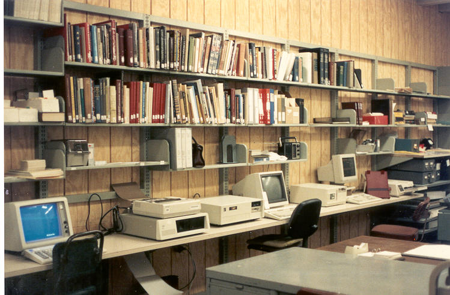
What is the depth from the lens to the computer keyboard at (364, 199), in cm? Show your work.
Edge pixels: (346, 198), (382, 198)
Physical span parallel to the image plane ~ 36.2 cm
Span in the image = 382 - 346 = 36 px
Focal length ~ 520 px
Distance from the camera = focal length * physical span / span in the image = 520 * 36.2 / 36 = 522.9 cm
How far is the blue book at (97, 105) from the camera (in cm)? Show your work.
Edge pixels: (96, 84), (98, 122)
Physical span parallel to the image plane ~ 25.4 cm
Span in the image = sqrt((98 - 96)**2 + (122 - 84)**2) = 38 px
Distance from the camera = focal length * physical span / span in the image = 520 * 25.4 / 38 = 347.6 cm
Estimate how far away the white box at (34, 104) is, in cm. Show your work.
Edge pixels: (13, 104), (59, 104)
Physical span parallel to the image plane ~ 28.3 cm
Span in the image = 59 - 13 = 46 px
Distance from the camera = focal length * physical span / span in the image = 520 * 28.3 / 46 = 319.9 cm
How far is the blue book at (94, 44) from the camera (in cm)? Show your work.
Edge pixels: (93, 25), (95, 63)
Physical span parallel to the image plane ~ 25.4 cm
Span in the image = sqrt((95 - 93)**2 + (63 - 25)**2) = 38 px
Distance from the camera = focal length * physical span / span in the image = 520 * 25.4 / 38 = 347.6 cm
